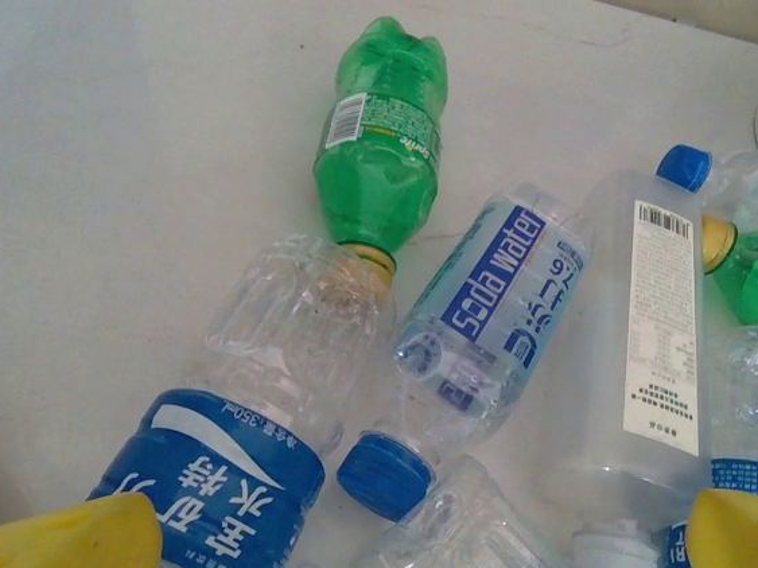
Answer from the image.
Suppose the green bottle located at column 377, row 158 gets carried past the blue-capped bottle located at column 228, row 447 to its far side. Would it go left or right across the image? Left.
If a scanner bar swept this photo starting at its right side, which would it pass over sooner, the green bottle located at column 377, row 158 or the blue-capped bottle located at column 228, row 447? The green bottle.
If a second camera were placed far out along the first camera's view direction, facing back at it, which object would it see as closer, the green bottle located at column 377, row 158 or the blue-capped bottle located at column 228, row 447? The green bottle.
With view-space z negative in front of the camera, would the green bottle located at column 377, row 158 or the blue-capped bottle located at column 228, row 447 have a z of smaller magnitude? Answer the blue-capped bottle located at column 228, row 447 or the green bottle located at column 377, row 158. The blue-capped bottle.
